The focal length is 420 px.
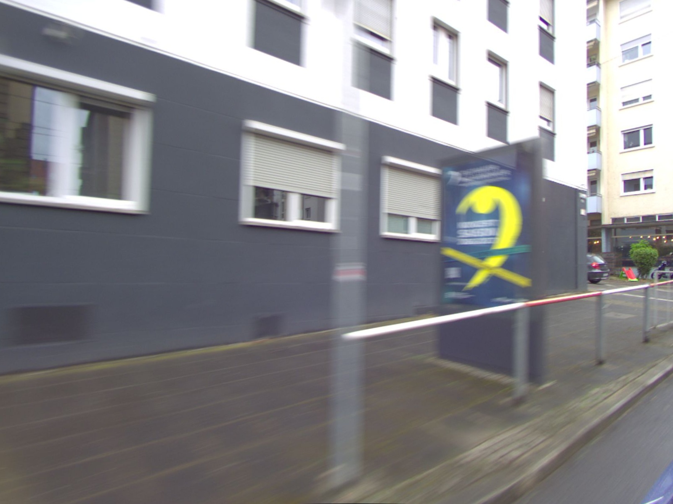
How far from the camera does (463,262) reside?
5.12 meters

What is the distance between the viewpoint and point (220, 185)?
621cm

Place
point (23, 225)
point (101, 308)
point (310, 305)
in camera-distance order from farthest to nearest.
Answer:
point (310, 305)
point (101, 308)
point (23, 225)

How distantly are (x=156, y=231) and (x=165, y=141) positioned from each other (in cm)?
118

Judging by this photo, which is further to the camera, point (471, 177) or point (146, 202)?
point (146, 202)

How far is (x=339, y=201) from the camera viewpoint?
7.49 m

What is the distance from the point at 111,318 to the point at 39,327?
0.73 meters

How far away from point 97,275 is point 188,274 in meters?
1.07

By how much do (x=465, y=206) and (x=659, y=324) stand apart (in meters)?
5.59

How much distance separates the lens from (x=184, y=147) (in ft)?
19.5

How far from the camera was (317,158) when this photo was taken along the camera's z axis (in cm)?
727

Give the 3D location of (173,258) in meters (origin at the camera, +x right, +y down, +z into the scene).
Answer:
(-2.23, 0.09, 5.85)

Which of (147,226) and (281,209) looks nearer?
(147,226)

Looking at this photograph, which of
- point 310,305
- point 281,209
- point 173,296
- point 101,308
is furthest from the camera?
point 281,209

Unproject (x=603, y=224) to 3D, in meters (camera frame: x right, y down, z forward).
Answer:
(17.27, -1.71, 26.15)

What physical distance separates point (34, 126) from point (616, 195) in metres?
29.7

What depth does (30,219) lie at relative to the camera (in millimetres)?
4965

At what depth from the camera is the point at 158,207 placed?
18.8ft

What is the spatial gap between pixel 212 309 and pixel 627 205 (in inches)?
1111

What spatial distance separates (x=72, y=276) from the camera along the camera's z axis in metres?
5.14

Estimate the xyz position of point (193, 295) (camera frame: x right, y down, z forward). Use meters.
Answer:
(-1.99, 0.58, 5.96)

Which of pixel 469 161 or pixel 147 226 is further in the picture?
pixel 147 226

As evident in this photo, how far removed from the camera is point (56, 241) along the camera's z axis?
16.6ft
